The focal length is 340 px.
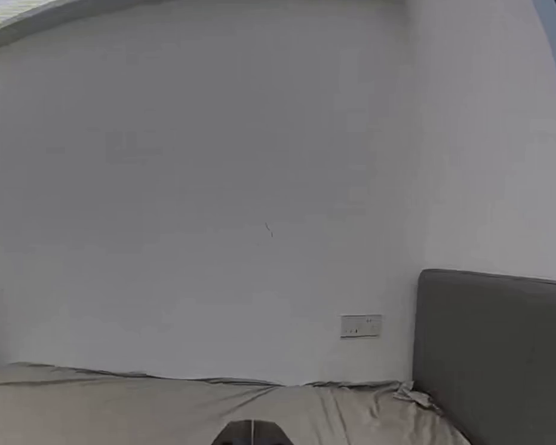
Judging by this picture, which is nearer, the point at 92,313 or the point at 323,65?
the point at 92,313

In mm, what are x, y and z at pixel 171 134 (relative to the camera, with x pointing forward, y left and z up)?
(1427, 458, 400)

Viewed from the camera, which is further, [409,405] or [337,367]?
[337,367]

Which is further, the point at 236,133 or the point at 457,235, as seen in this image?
the point at 236,133

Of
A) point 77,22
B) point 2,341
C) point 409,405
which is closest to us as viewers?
point 409,405

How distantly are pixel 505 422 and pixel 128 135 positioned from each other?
68.41 inches

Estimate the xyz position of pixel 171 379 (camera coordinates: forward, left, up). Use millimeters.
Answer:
(1314, 462, -673)

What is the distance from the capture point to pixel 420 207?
1432mm

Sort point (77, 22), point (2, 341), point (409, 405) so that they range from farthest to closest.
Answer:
point (77, 22)
point (2, 341)
point (409, 405)

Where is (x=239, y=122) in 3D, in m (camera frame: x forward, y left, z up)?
(1.442, 0.161, 0.439)

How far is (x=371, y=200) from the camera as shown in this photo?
142.8cm

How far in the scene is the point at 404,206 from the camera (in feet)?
4.691

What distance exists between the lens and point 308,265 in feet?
4.569

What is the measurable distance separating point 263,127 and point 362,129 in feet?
1.411

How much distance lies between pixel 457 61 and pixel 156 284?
1511 millimetres

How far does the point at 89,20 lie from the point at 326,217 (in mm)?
1631

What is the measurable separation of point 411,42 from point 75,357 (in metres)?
2.242

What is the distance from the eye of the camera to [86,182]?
1394 millimetres

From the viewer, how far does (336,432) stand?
90.4 cm

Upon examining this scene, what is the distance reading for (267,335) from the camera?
1.359 m

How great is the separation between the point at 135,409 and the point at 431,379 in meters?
1.119

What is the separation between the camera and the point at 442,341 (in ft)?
3.592

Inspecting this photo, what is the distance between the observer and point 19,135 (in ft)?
4.609
